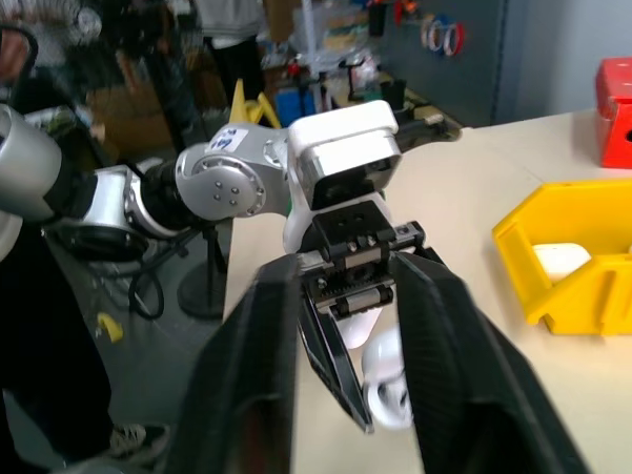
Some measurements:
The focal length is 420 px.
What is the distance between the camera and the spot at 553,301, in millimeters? 315 millimeters
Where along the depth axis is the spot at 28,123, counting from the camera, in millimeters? 292 millimeters
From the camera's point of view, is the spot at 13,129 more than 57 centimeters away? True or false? false
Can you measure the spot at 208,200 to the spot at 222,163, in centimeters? 3.3 centimeters
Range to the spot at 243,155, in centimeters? 28.0 centimeters
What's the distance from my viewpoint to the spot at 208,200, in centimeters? 30.1 centimeters
